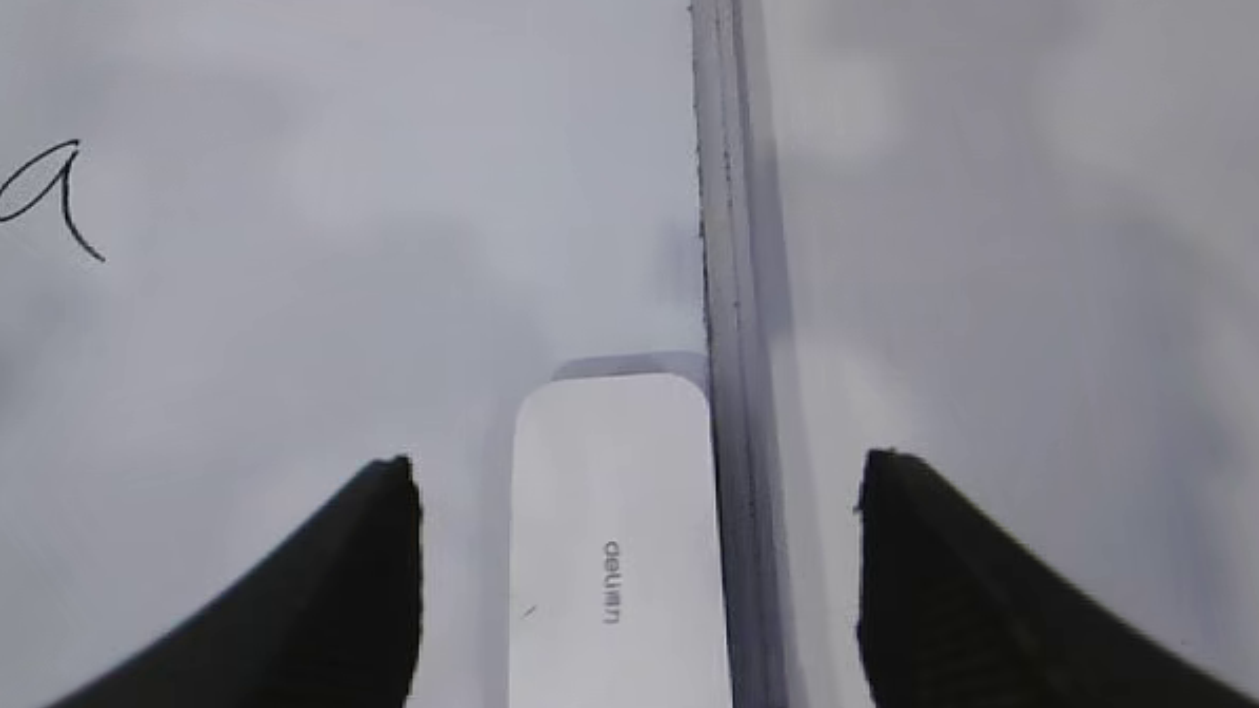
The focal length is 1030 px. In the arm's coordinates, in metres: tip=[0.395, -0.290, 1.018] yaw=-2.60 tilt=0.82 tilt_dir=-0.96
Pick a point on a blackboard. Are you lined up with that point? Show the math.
Blackboard: pixel (348, 89)
Going straight down, the gripper lands at: (680, 642)
Offset right in the picture ≈ -0.132 m
Offset up in the picture ≈ 0.227 m
Picture right, in the arm's axes = (cos(yaw), sin(yaw)) = (cos(-2.60), sin(-2.60)) = (-0.857, -0.516)
Picture up, in the arm's axes = (-sin(yaw), cos(yaw)) = (0.516, -0.857)
Move = offset right · picture right + offset up · picture up = -0.132 · (-0.857, -0.516) + 0.227 · (0.516, -0.857) = (0.230, -0.126) m
New position = tip + move = (0.395, -0.290) + (0.230, -0.126) = (0.625, -0.416) m
Length of the move = √(0.230² + (-0.126)²) = 0.262 m
Lined up (within 0.02 m)? 0.262 ≥ 0.02, so no
